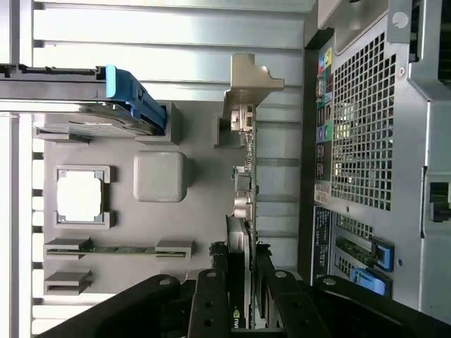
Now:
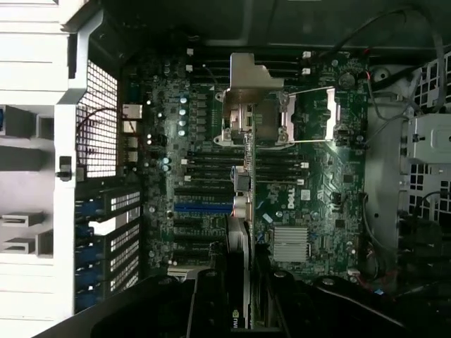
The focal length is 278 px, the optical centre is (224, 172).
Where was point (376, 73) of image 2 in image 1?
out of view
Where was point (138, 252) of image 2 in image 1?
hidden
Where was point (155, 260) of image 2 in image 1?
hidden
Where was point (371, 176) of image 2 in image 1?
out of view
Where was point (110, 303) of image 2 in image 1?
on the gripper
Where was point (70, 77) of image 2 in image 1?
[414, 59]
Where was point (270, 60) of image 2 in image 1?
out of view
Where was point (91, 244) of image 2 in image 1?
hidden
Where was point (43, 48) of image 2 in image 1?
[194, 28]
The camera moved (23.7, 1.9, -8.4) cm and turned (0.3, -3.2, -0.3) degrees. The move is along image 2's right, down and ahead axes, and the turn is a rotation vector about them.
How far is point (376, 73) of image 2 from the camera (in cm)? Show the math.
In image 1: out of view, so can't triangulate
Estimated depth ≈ 36.1 cm
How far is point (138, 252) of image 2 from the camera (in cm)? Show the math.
In image 1: hidden, so can't triangulate
Estimated depth ≈ 35.0 cm
